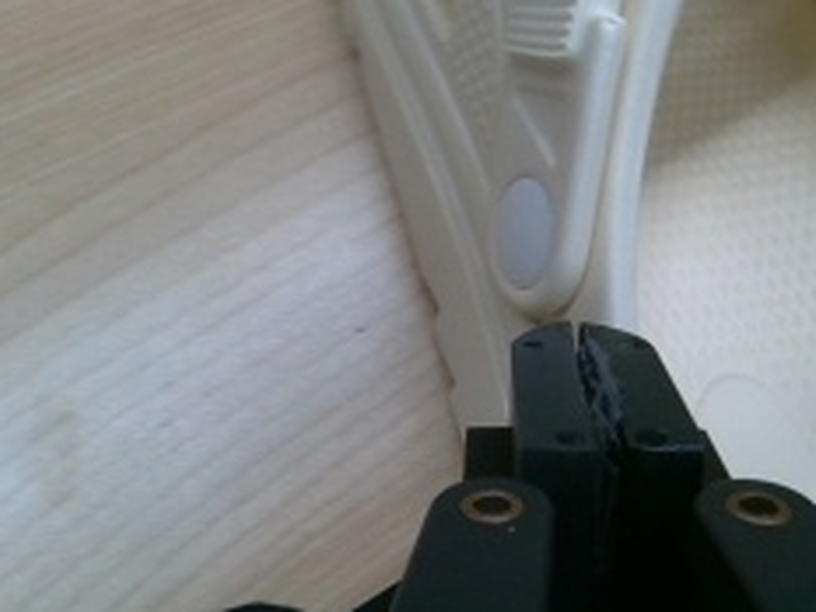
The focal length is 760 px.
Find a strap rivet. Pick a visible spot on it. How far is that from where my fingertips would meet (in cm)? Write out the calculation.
Where the fingertips would meet: at (569, 391), depth ≈ 11.2 cm
Strap rivet: at (523, 232), depth ≈ 11.5 cm
Forward = object depth − fingertip depth = 11.5 − 11.2 = 0.3 cm
Right of the fingertips ≈ -0.6 cm
Down from the fingertips ≈ -2.4 cm
Distance = √(forward² + right² + down²) = √(0.3² + (-0.6)² + (-2.4)²) = 2.5 cm
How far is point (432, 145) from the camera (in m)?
0.150
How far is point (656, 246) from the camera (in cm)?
17.3
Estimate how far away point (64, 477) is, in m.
0.137
